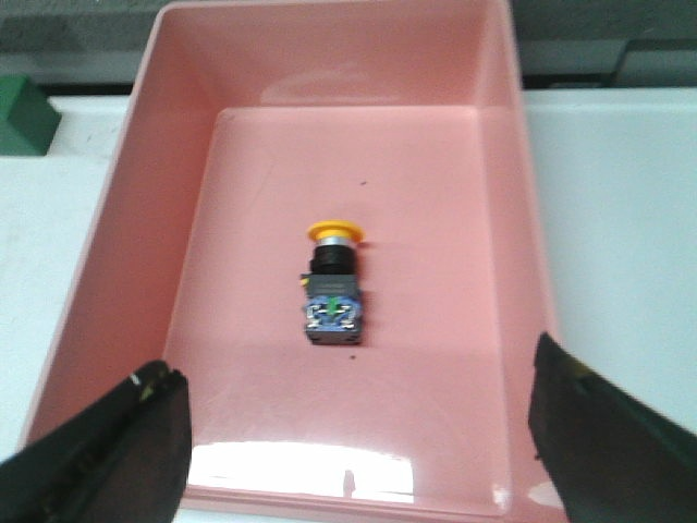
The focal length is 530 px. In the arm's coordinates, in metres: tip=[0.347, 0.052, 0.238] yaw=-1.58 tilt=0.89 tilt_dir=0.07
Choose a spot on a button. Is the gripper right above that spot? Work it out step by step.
Button: pixel (332, 288)
Where the gripper would land: (397, 497)
Offset right in the image ≈ -0.032 m
Offset up in the image ≈ 0.116 m
Image right, in the arm's axes = (cos(yaw), sin(yaw)) = (cos(-1.58), sin(-1.58)) = (-0.009, -1.000)
Image up, in the arm's axes = (-sin(yaw), cos(yaw)) = (1.000, -0.009)
Move = offset right × image right + offset up × image up = -0.032 × (-0.009, -1.000) + 0.116 × (1.000, -0.009) = (0.116, 0.031) m
Target = tip + move = (0.347, 0.052) + (0.116, 0.031) = (0.463, 0.083) m
Distance to move = √(0.116² + 0.031²) = 0.120 m
Lined up (within 0.02 m)? 0.120 ≥ 0.02, so no
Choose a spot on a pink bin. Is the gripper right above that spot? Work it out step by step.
Pink bin: pixel (512, 143)
Where the gripper would land: (397, 497)
Offset right in the image ≈ 0.081 m
Offset up in the image ≈ 0.183 m
Image right, in the arm's axes = (cos(yaw), sin(yaw)) = (cos(-1.58), sin(-1.58)) = (-0.009, -1.000)
Image up, in the arm's axes = (-sin(yaw), cos(yaw)) = (1.000, -0.009)
Move = offset right × image right + offset up × image up = 0.081 × (-0.009, -1.000) + 0.183 × (1.000, -0.009) = (0.182, -0.083) m
Target = tip + move = (0.347, 0.052) + (0.182, -0.083) = (0.529, -0.031) m
Distance to move = √(0.182² + (-0.083)²) = 0.200 m
Lined up (within 0.02 m)? 0.200 ≥ 0.02, so no
